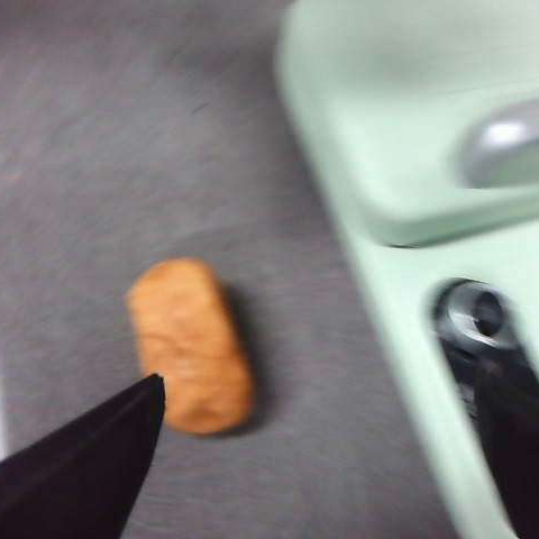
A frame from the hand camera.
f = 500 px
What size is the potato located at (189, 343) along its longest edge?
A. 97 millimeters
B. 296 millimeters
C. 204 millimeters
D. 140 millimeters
A
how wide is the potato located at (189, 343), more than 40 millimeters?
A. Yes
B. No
A
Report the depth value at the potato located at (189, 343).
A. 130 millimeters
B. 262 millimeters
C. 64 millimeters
B
